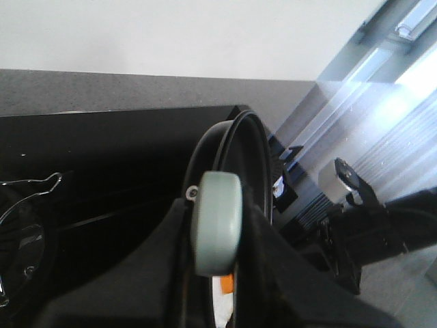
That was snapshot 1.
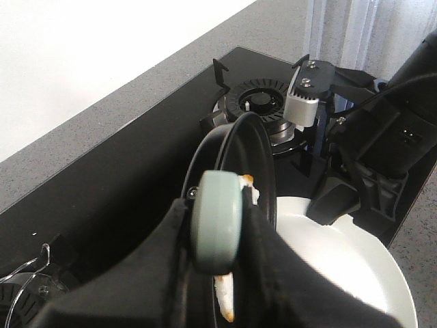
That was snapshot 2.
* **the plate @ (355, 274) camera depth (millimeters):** 322
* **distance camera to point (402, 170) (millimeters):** 256
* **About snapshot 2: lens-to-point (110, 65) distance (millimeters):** 606
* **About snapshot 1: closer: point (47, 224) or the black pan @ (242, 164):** black pan @ (242, 164)
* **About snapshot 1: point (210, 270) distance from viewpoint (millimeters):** 100
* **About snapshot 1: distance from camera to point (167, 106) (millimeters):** 646
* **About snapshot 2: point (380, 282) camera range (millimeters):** 312
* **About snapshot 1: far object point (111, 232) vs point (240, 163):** point (111, 232)
